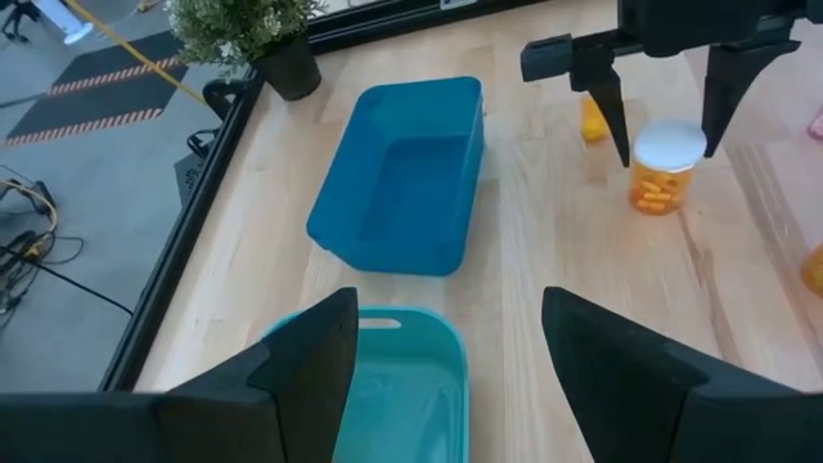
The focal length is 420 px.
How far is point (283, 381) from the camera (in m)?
0.06
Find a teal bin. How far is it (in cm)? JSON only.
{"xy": [404, 426], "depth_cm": 29.9}
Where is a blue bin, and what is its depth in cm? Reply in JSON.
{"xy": [390, 217], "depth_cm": 41.1}
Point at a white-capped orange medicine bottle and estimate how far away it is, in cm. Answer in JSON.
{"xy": [670, 142], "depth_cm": 28.6}
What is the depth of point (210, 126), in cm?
223.6
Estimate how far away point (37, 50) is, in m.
3.80
